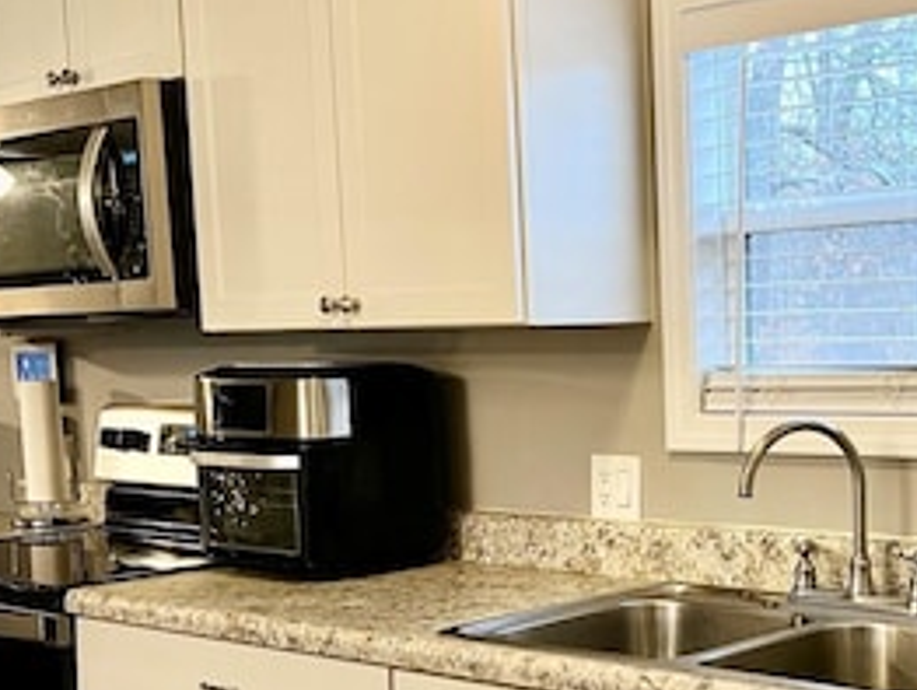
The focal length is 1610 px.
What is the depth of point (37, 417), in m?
3.809
